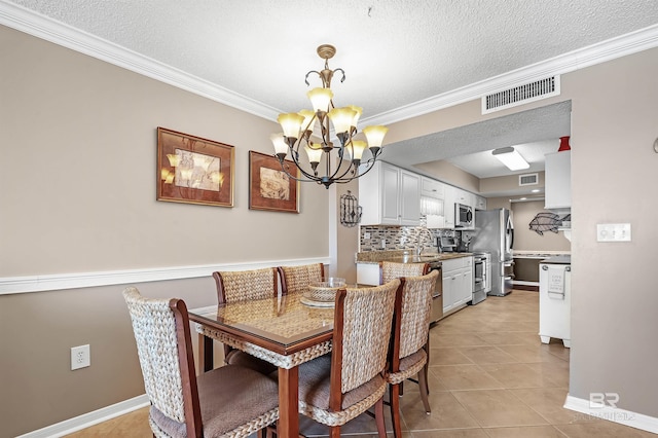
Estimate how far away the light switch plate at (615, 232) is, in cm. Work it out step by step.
Edges: (596, 233), (631, 232)
True span: about 22.7 cm
Apparent span = sqrt((631 - 596)^2 + (233 - 232)^2) = 35 px
Focal length: about 310 px
Depth = focal length * true span / apparent span = 310 * 22.7 / 35 = 201.1 cm
